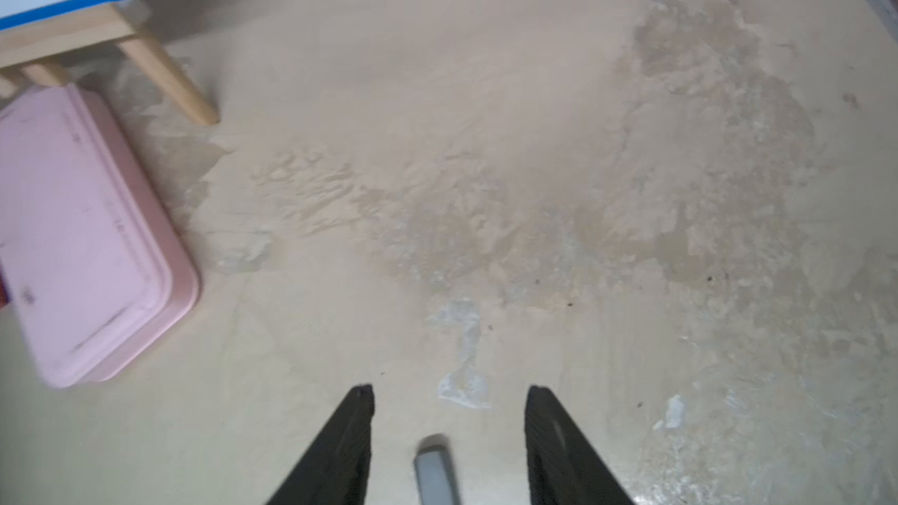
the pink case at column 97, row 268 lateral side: left
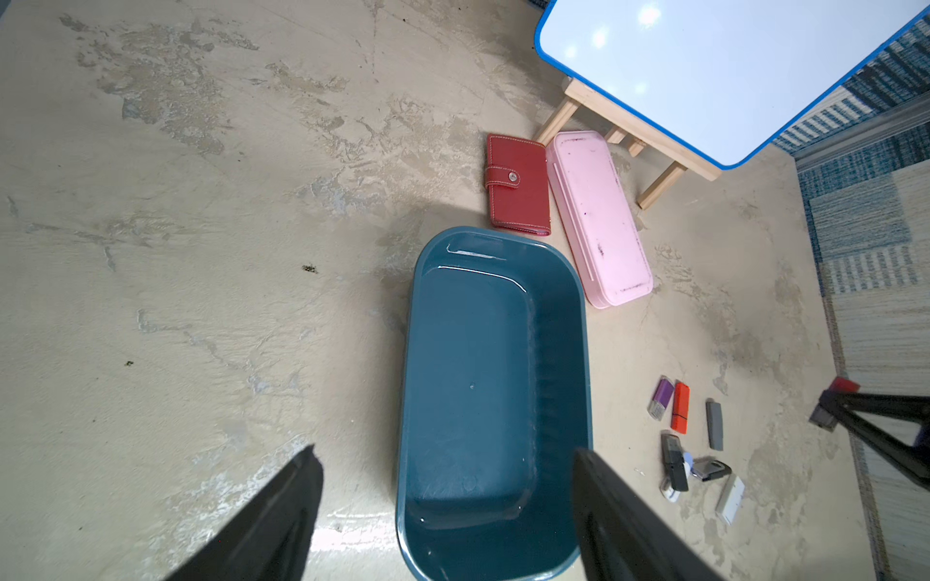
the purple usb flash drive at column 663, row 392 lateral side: right
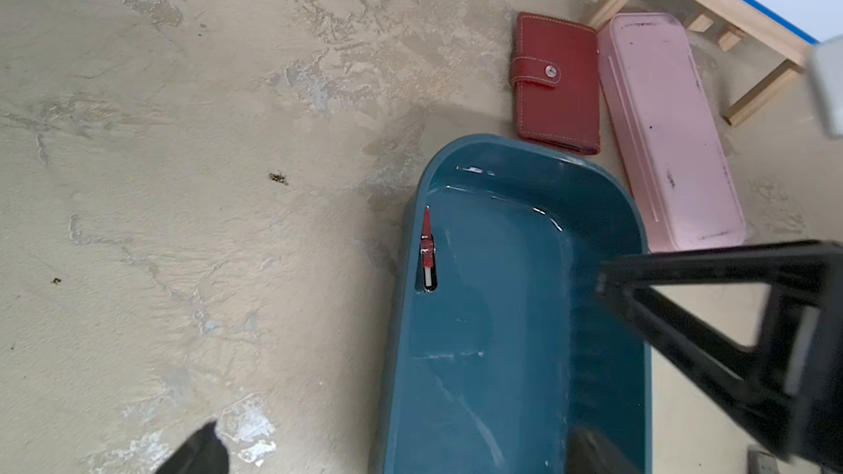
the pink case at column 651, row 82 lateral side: right
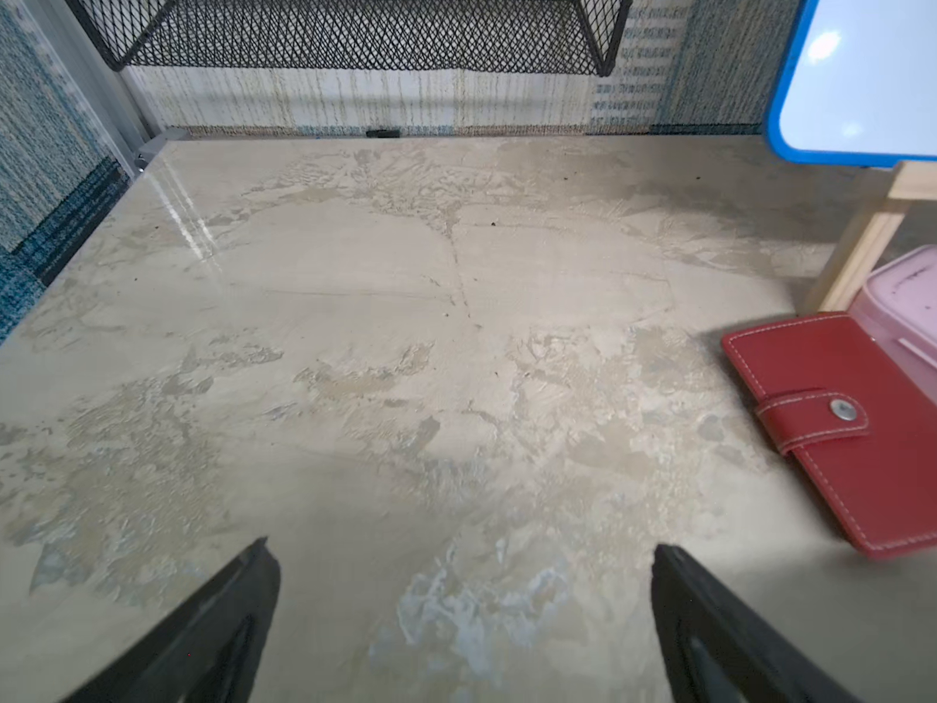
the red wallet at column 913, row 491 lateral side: right
